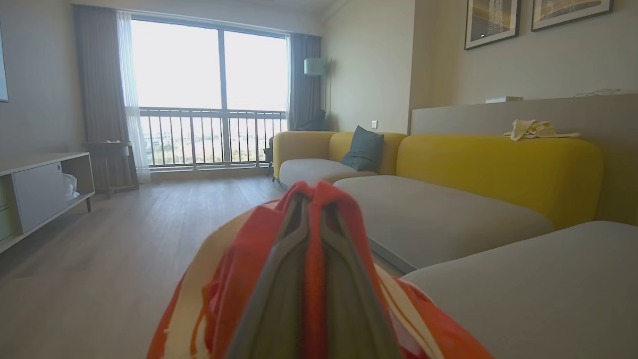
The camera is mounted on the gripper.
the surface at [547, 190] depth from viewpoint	1.06 m
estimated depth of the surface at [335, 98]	3.29 m
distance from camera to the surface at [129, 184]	2.69 m
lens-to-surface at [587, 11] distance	1.20 m
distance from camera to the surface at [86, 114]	2.61 m
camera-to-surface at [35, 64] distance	1.85 m
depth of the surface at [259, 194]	2.59 m
